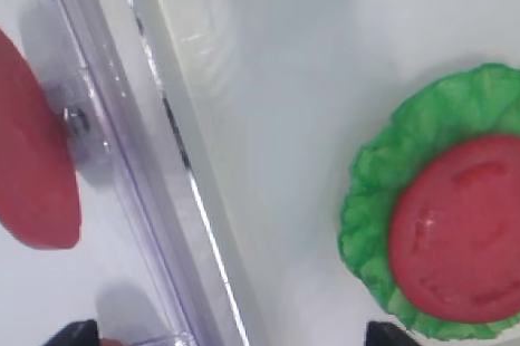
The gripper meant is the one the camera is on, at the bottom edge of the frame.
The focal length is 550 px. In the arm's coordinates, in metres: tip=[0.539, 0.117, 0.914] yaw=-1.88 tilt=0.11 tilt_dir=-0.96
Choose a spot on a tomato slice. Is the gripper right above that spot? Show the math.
Tomato slice: pixel (487, 221)
Spot straight below the gripper: (208, 195)
Gap right in the picture ≈ 0.114 m
Gap up in the picture ≈ -0.005 m
Picture right, in the arm's axes = (cos(yaw), sin(yaw)) = (cos(-1.88), sin(-1.88)) = (-0.304, -0.953)
Picture up, in the arm's axes = (-sin(yaw), cos(yaw)) = (0.953, -0.304)
Move = gap right × picture right + gap up × picture up = 0.114 × (-0.304, -0.953) + (-0.005) × (0.953, -0.304) = (-0.039, -0.107) m
Target = tip + move = (0.539, 0.117) + (-0.039, -0.107) = (0.500, 0.010) m
Length of the move = √((-0.039)² + (-0.107)²) = 0.114 m
Lined up (within 0.02 m)? 0.114 ≥ 0.02, so no
